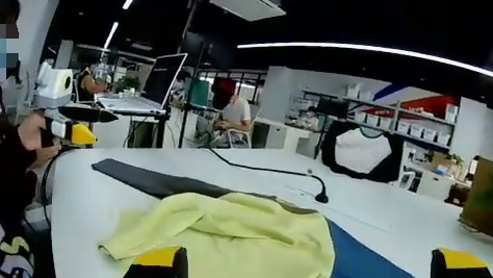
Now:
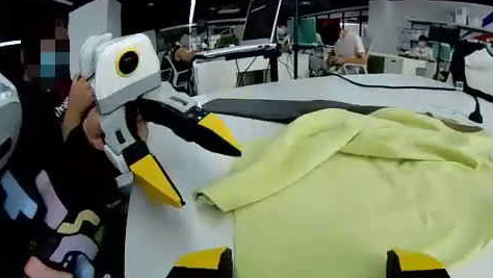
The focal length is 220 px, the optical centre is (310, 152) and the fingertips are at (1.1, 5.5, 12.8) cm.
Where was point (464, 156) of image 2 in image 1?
[283, 236]
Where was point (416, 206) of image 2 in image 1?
[233, 269]
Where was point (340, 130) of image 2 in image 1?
[193, 211]
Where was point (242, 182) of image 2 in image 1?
[125, 241]
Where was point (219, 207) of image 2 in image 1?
[113, 256]
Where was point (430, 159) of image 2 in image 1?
[254, 237]
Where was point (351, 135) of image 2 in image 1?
[197, 217]
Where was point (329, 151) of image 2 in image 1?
[181, 227]
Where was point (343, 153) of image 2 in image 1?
[192, 229]
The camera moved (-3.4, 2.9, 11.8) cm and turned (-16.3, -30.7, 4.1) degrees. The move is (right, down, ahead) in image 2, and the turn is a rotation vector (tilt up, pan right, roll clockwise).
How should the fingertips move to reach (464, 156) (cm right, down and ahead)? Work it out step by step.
In image 1: (283, 236)
Lens distortion: too large to triangulate
Estimated depth ≈ 21.3 cm
Right of the camera ≈ 18.3 cm
Down from the camera ≈ 0.6 cm
Offset = (right, down, depth) - fingertips = (18.3, 0.6, 21.3) - (1.1, 5.5, 12.8) = (17.2, -4.9, 8.5) cm
If I closed now, would that point be between the fingertips? no
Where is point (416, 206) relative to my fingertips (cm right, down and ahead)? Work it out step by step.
In image 1: (233, 269)
Lens distortion: too large to triangulate
Estimated depth ≈ 16.3 cm
Right of the camera ≈ 8.8 cm
Down from the camera ≈ 4.5 cm
Offset = (right, down, depth) - fingertips = (8.8, 4.5, 16.3) - (1.1, 5.5, 12.8) = (7.7, -1.0, 3.5) cm
If I closed now, would that point be between the fingertips? no
